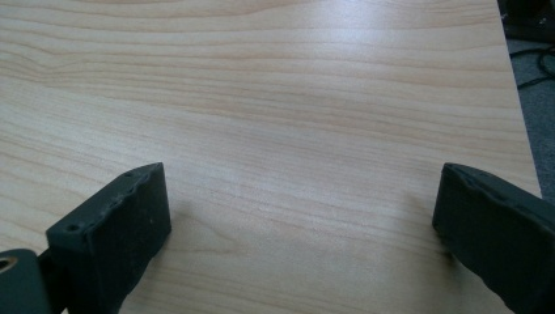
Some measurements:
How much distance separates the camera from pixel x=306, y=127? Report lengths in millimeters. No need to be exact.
116 mm.
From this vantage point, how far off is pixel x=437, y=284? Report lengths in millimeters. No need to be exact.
89 mm.
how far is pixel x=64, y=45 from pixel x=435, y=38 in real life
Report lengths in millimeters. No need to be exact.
181 mm.
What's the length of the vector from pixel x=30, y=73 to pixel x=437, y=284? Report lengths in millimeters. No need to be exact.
185 mm.
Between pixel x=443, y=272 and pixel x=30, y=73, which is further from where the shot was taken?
Pixel x=30, y=73.
